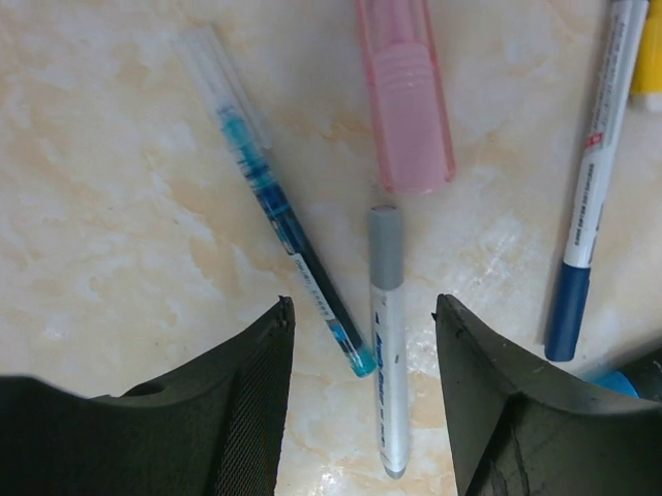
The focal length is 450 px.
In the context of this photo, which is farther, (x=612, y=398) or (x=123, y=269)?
(x=123, y=269)

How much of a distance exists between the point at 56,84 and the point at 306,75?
8.6 centimetres

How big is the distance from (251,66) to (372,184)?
0.059 metres

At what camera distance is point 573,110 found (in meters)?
0.156

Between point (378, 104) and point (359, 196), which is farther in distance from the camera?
point (359, 196)

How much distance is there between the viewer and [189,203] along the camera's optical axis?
172mm

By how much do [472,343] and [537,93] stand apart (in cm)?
10.5

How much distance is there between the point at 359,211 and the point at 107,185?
94 mm

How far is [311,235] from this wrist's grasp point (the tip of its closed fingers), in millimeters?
40

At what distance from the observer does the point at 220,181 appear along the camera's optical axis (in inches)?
6.66

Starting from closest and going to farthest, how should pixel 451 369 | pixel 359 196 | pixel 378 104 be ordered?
pixel 451 369
pixel 378 104
pixel 359 196

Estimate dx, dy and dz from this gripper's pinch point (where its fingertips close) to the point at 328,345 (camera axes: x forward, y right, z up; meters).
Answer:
(0.040, -0.013, -0.022)

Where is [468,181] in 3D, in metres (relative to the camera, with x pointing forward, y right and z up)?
(0.165, 0.052, 0.025)

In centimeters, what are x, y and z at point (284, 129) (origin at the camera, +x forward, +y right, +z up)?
(16.2, -1.6, 4.3)

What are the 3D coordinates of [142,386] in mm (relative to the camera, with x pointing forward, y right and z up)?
(85, -35, -26)

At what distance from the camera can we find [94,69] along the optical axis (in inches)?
6.25

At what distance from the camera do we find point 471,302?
180 mm

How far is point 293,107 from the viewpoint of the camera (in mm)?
160

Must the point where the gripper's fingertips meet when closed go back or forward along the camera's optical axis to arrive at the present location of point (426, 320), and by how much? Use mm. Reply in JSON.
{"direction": "forward", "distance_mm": 35}

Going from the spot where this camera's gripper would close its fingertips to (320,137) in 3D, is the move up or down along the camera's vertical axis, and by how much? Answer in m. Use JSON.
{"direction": "up", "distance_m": 0.059}

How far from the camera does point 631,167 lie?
16.1 cm

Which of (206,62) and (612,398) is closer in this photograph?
(612,398)

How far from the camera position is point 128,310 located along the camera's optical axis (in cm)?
18.7

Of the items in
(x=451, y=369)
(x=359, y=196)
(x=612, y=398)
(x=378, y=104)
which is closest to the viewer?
(x=612, y=398)

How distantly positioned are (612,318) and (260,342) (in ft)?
0.515

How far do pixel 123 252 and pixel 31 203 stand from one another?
0.120ft

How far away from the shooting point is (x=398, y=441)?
19.2 centimetres
